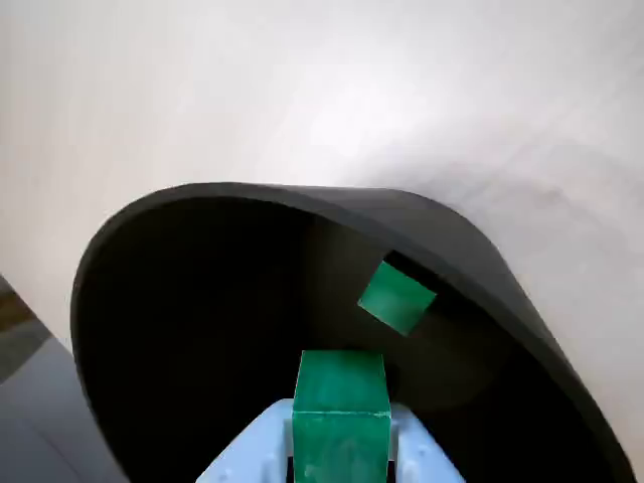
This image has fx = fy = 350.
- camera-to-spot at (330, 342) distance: 16.2 cm.
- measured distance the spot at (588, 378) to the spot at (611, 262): 4.0 cm.
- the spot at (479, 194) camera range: 10.9 cm.
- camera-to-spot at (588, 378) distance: 11.2 cm.
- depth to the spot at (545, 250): 10.5 cm.
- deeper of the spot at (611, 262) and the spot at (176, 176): The spot at (176, 176).
